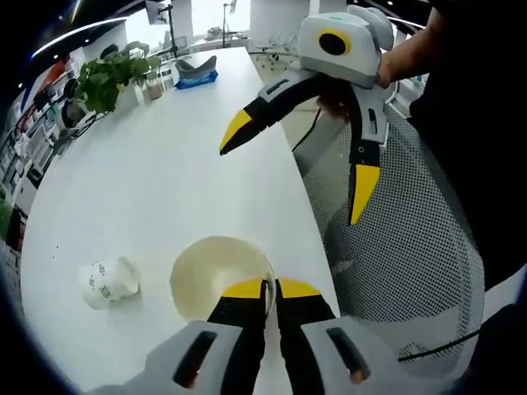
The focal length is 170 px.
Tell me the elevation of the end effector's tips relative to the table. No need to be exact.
10 cm
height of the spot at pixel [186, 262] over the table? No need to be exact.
11 cm
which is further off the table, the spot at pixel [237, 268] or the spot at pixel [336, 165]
the spot at pixel [237, 268]
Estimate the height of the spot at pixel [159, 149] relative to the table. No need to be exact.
0 cm
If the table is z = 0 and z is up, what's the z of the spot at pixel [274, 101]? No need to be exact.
15 cm
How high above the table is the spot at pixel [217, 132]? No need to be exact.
0 cm
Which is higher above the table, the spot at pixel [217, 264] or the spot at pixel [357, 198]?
the spot at pixel [357, 198]
